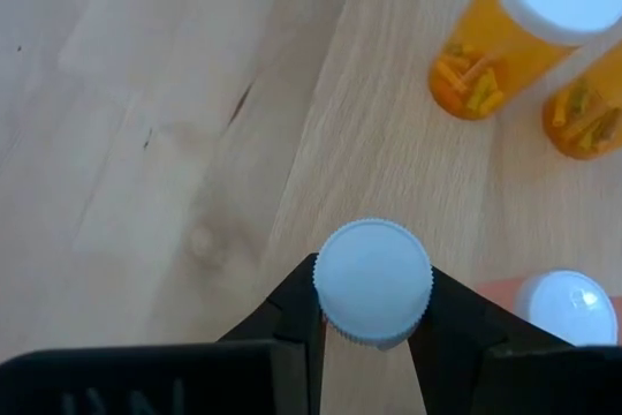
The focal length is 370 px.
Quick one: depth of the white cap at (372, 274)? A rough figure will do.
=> 8 cm
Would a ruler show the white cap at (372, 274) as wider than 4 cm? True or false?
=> false
